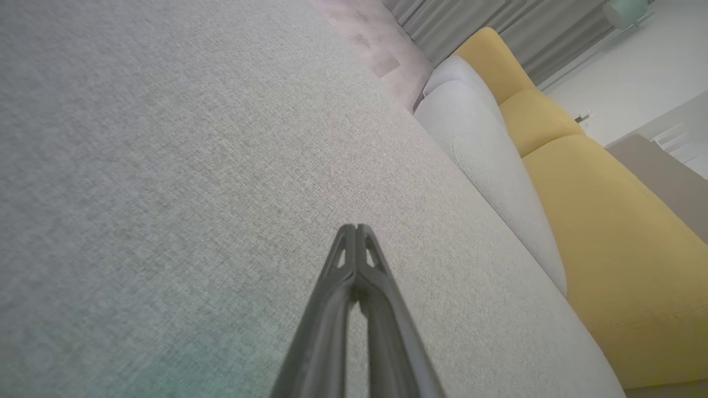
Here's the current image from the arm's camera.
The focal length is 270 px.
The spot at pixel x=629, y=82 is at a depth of 70.2 inches.
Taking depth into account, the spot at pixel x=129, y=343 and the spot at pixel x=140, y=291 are 0.7 inches apart.
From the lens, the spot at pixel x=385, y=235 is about 7.6 inches away.
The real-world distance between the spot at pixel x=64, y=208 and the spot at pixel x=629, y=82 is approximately 109.7 inches.
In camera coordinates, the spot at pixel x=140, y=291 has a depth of 3.9 inches.
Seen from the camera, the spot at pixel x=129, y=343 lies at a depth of 3.6 inches.
